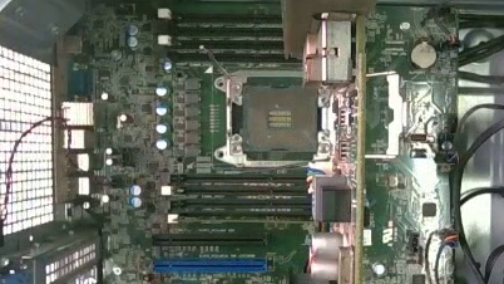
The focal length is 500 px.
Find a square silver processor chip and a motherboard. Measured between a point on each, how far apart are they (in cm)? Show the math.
Square silver processor chip: at (280, 116), depth ≈ 39.0 cm
Motherboard: at (213, 147), depth ≈ 39.1 cm
Offset in the image plane ≈ 5.8 cm
Depth offset = 39.1 - 39.0 = 0.1 cm
Total distance = √(offset in the image plane² + depth offset²) = √(5.8² + 0.1²) = 5.8 cm
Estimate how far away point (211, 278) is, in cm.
39.7
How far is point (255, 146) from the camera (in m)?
0.391
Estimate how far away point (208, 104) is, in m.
0.390
